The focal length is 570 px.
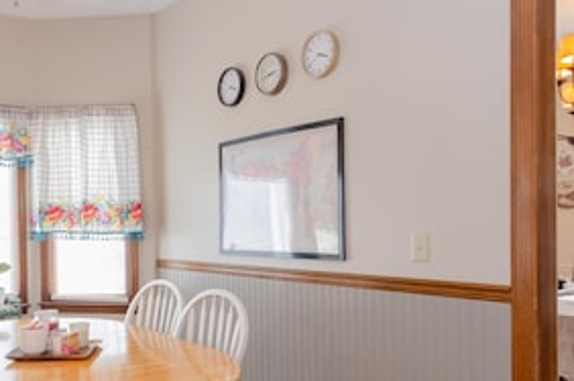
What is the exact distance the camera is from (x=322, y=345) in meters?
2.68

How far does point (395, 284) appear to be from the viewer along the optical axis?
237cm

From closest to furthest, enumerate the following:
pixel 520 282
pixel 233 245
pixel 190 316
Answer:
pixel 520 282 < pixel 190 316 < pixel 233 245

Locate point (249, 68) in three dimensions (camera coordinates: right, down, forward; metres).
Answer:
(-0.22, -0.65, 3.20)

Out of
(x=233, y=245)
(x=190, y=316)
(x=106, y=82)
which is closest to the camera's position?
(x=190, y=316)

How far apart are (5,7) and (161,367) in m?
2.89

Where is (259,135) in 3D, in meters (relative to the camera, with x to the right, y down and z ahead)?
(-0.16, -0.28, 3.10)

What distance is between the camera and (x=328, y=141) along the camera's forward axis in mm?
2711

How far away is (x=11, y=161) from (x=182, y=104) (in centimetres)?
122

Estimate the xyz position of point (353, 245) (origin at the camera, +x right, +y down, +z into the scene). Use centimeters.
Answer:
(29, 26, 259)

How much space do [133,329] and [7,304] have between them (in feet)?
4.78

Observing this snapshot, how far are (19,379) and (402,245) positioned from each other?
5.04 ft

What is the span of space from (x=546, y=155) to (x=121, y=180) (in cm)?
267

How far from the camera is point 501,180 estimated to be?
207cm

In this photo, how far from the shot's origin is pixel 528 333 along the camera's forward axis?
1.93 m

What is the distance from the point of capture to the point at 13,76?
3762mm

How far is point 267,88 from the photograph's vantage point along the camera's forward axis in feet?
9.97

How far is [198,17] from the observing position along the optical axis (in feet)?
11.8

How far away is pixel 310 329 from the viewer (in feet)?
8.99

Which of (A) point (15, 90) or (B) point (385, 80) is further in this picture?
(A) point (15, 90)

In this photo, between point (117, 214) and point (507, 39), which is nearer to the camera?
point (507, 39)

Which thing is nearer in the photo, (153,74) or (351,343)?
(351,343)

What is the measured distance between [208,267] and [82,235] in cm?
97
